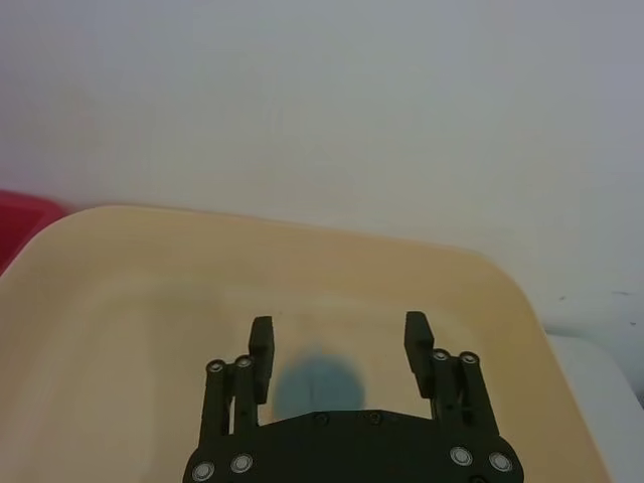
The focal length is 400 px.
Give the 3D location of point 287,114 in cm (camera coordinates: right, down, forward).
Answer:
(-2.0, -8.0, 25.0)

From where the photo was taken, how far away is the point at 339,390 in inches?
12.01

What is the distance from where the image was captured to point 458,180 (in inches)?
11.18

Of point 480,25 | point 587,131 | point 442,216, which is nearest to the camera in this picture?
point 480,25

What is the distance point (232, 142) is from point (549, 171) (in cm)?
22.0

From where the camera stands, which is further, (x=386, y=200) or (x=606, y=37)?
(x=386, y=200)

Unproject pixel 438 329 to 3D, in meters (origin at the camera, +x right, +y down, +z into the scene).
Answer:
(0.106, 0.079, 0.355)

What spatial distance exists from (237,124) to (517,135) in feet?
0.598

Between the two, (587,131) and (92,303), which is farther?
(92,303)

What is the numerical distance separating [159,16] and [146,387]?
0.780ft

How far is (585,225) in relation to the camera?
31.0cm

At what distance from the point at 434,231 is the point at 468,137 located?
8.5 cm

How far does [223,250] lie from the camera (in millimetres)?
316

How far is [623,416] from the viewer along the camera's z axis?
36.2cm

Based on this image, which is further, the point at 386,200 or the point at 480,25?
the point at 386,200

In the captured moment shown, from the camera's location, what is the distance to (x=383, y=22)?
0.694 feet

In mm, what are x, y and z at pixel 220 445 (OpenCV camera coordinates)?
(-27, 55, 106)

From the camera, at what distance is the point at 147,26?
8.42 inches

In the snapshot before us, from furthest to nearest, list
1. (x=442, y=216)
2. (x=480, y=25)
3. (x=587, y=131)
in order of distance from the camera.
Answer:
(x=442, y=216) > (x=587, y=131) > (x=480, y=25)

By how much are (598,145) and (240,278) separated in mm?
279

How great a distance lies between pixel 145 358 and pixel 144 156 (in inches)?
5.83

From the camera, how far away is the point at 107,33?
21.7 cm

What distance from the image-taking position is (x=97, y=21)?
8.36 inches
